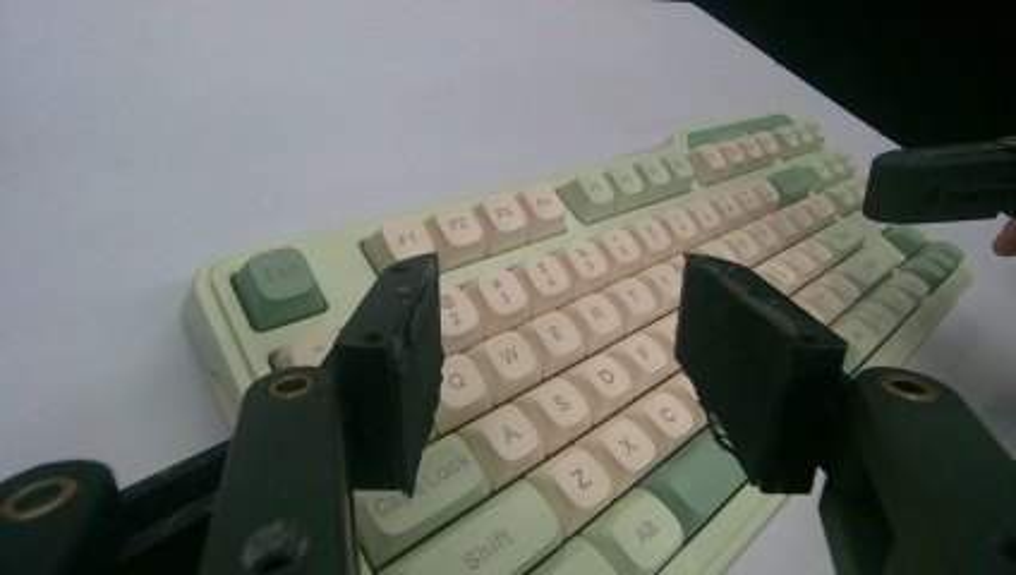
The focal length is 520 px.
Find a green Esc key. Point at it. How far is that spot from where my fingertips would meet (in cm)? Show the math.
Where the fingertips would meet: pixel (554, 297), depth ~ 11.2 cm
Green Esc key: pixel (276, 286), depth ~ 13.3 cm
Ahead = object depth - fingertip depth = 13.3 - 11.2 = 2.1 cm
Right of the fingertips ~ -6.9 cm
Down from the fingertips ~ -0.2 cm
Distance = sqrt(ahead**2 + right**2 + down**2) = sqrt(2.1**2 + (-6.9)**2 + (-0.2)**2) = 7.2 cm
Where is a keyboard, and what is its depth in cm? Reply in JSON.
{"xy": [581, 480], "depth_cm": 13.1}
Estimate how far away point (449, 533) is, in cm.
11.5
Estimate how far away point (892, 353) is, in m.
0.22
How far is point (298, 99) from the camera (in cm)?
25.0
